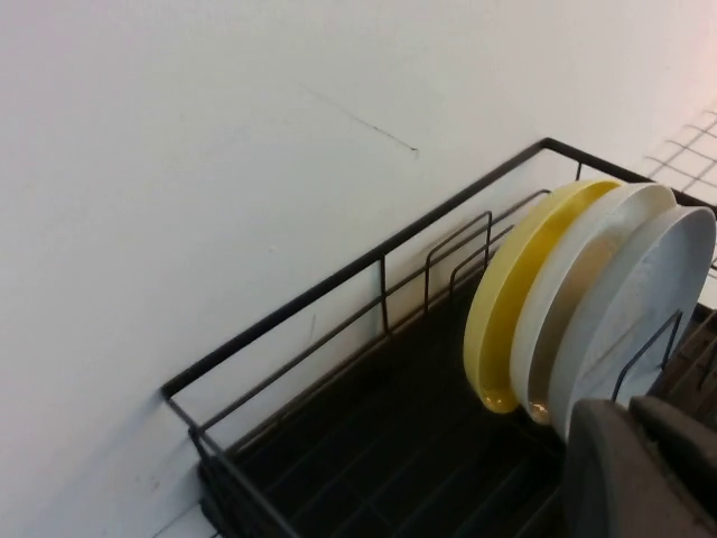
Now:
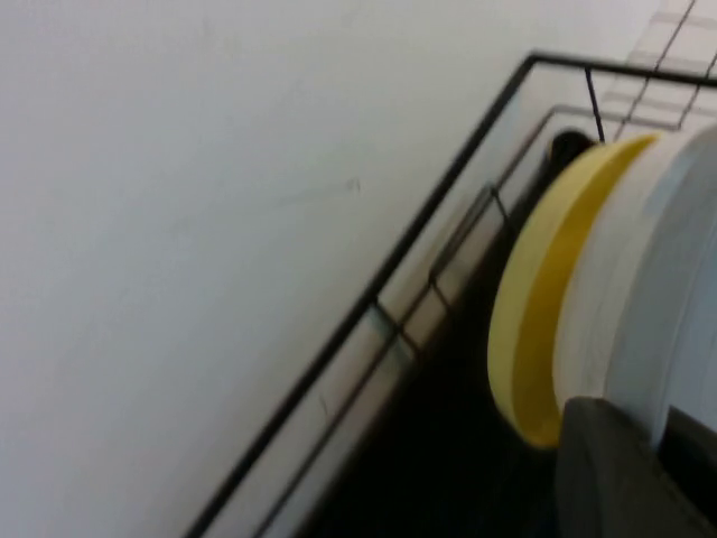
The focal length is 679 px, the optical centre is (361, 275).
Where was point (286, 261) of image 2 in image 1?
[356, 180]
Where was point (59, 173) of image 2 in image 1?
[285, 20]
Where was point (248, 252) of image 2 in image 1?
[341, 154]
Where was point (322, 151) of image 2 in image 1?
[408, 116]
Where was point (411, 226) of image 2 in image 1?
[430, 218]
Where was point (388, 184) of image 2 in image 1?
[431, 173]
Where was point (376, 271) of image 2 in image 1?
[397, 237]
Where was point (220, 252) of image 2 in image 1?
[328, 140]
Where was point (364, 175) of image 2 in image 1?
[422, 154]
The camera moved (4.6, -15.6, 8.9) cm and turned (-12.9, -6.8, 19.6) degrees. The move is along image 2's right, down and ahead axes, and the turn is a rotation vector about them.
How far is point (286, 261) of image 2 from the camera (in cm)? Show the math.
Same point in image 1: (356, 180)
Lens distortion: small
Corrected for the turn = (356, 180) rotated by (12.9, 6.8, -19.6) degrees = (377, 12)
Parallax in y = 12 - 261 = -249 px
Pixels from centre = 12 - 275 = -263 px
Depth = (focal length * move down - pixels from centre * move ahead) / parallax = (679 * (-15.6) - (-263) * 8.9) / (-249) = (-10592.4 - (-2340.7)) / (-249) = -8251.7 / (-249) = 33.1 cm
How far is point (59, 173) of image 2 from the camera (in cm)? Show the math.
Same point in image 1: (285, 20)
Lens distortion: small
Corrected for the turn = (285, 20) rotated by (12.9, 6.8, -19.6) degrees = (244, -133)
Parallax in y = -133 - 173 = -306 px
Pixels from centre = -133 - 275 = -408 px
Depth = (focal length * move down - pixels from centre * move ahead) / parallax = (679 * (-15.6) - (-408) * 8.9) / (-306) = (-10592.4 - (-3631.2)) / (-306) = -6961.2 / (-306) = 22.7 cm
